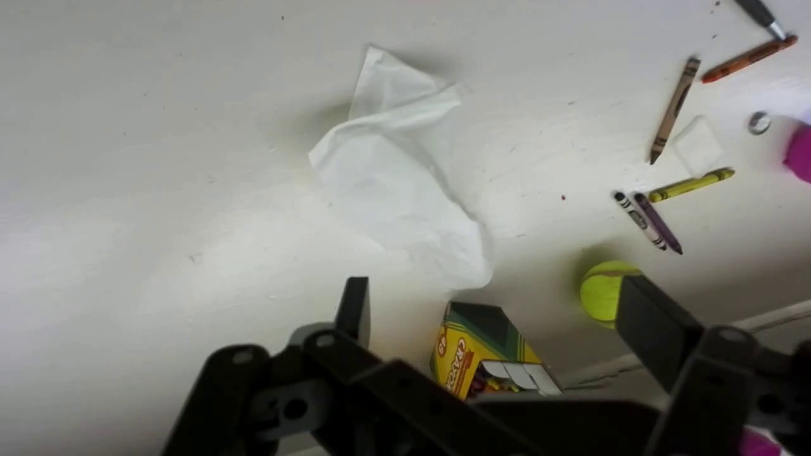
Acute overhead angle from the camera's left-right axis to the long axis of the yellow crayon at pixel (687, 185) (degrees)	15
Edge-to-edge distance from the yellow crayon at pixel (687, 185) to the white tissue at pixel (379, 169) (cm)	17
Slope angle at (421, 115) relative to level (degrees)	8
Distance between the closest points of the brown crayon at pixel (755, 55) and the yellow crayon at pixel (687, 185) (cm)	9
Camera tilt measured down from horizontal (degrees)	64
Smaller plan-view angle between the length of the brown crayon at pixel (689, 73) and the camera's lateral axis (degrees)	76
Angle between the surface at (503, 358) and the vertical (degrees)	4
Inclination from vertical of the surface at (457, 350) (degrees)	0
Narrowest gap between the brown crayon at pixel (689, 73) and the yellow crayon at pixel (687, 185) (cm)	3
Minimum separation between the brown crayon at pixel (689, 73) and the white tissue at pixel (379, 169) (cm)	17
